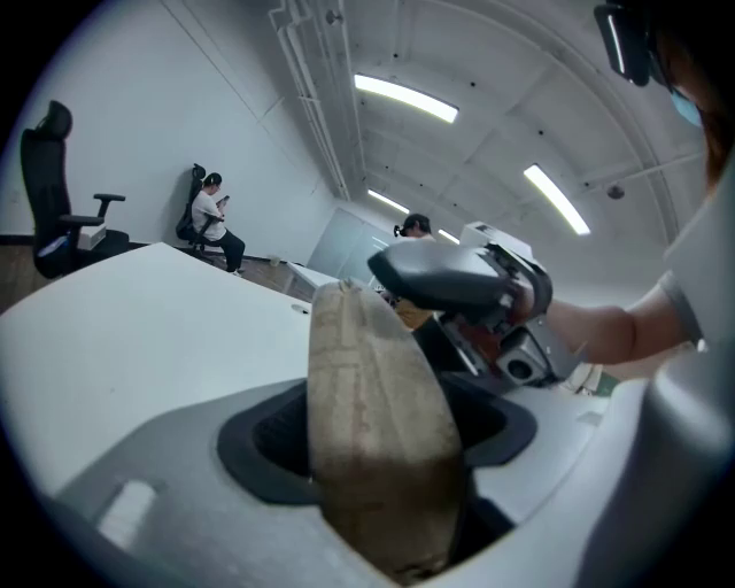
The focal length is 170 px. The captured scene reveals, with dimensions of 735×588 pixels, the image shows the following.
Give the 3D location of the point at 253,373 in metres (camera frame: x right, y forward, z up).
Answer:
(-0.184, 0.217, -0.125)

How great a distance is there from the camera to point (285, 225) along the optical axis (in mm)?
3509

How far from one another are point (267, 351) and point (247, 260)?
3.497 m

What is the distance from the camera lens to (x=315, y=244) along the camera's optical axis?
5325mm

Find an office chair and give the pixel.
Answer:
[57,190]

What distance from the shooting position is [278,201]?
2909 mm

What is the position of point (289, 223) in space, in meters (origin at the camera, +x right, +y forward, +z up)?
(-1.962, 3.631, 1.583)

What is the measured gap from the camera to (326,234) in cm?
504.0

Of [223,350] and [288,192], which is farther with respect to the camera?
[288,192]

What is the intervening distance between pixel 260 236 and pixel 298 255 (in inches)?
70.78

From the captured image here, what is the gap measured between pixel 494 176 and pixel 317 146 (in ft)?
11.723

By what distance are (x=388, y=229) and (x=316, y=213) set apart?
212.8 cm

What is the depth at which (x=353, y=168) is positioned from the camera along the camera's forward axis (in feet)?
13.553

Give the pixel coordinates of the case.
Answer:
[373,425]

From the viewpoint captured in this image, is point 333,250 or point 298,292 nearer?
point 298,292

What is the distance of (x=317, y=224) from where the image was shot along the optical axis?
485.0 cm

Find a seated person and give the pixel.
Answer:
[204,203]

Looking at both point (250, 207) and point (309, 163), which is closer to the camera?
point (250, 207)

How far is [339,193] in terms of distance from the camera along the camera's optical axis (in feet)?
15.878

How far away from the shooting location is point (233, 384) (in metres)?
0.179
